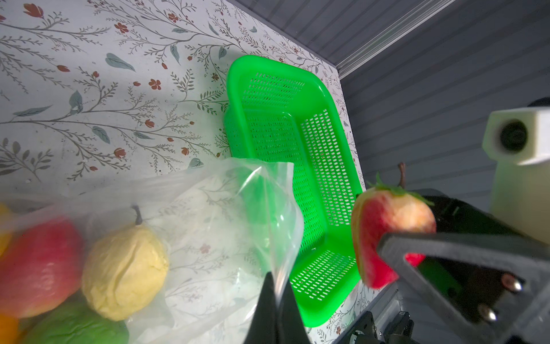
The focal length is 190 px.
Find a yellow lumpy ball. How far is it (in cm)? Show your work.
Position in the image: (125, 273)
Edge pixels: (103, 237), (144, 306)
Apparent size = √((144 - 103)² + (306 - 237)²) = 80 px
Real size ≈ 6.6 cm
Depth = focal length × real size / apparent size = 190 × 6.6 / 80 = 15.7 cm
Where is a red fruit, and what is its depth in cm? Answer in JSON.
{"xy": [388, 209], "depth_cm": 12.9}
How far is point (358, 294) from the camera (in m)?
0.485
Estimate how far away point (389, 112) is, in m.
0.652
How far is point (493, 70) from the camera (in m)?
0.477
